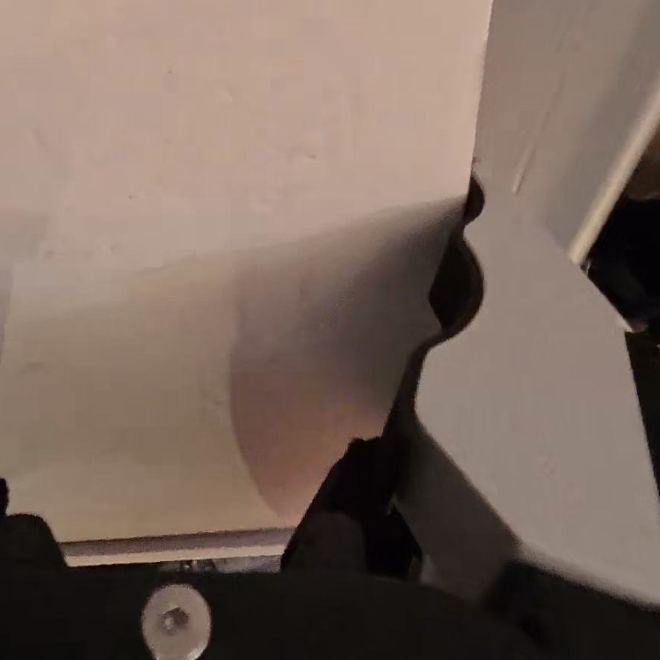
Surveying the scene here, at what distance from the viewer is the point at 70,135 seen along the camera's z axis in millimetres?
90

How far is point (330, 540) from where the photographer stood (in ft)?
0.215

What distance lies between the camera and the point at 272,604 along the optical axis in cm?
5.7

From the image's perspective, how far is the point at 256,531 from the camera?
15.6cm

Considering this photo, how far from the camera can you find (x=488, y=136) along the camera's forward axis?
7.99 inches
